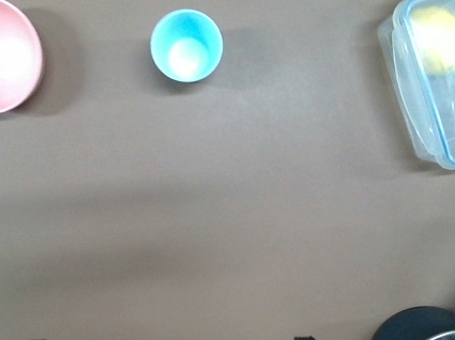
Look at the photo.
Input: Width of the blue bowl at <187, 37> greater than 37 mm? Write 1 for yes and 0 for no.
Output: 1
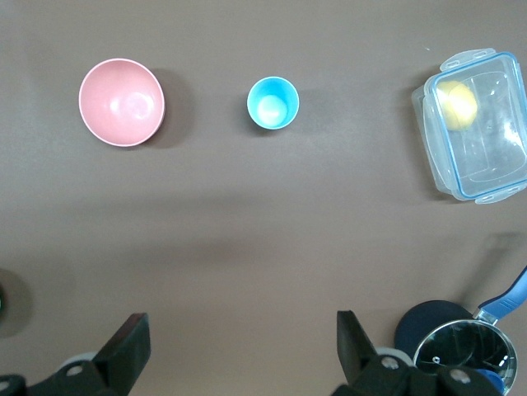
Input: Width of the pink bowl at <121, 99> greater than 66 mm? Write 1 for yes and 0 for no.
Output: 1
